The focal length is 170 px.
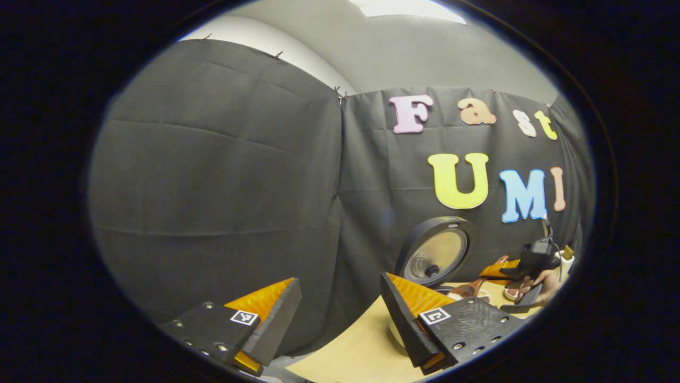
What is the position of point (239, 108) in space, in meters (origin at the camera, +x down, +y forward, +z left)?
(-0.387, 0.523, 0.406)

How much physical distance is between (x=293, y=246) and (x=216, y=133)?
60.8 cm

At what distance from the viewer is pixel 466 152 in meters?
0.707

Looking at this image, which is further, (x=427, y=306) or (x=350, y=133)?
(x=350, y=133)

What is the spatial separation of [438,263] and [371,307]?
328 millimetres

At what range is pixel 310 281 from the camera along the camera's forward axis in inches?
28.66

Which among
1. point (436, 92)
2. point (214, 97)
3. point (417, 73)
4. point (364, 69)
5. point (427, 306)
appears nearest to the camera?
point (427, 306)

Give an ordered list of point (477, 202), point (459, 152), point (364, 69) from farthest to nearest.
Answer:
point (364, 69) → point (459, 152) → point (477, 202)

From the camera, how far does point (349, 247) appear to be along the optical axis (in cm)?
95.3

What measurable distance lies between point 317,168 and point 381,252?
640 mm

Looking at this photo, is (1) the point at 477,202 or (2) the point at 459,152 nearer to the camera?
(1) the point at 477,202

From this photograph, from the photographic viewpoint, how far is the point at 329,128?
3.310 ft

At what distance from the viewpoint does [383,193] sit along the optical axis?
91.3 cm

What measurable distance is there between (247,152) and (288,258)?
0.521 metres

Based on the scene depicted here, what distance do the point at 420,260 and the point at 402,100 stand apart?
1.089 metres

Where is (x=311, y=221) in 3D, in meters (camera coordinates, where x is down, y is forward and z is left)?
(0.155, 0.804, 0.137)

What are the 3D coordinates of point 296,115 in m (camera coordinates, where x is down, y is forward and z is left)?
(-0.468, 0.797, 0.230)

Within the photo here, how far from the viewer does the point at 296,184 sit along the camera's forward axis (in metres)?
0.757

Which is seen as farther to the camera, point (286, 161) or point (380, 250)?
point (380, 250)

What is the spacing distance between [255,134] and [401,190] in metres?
0.770

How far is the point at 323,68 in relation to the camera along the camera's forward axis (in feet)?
5.724

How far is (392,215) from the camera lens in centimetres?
87.7

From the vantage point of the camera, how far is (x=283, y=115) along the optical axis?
2.372 ft
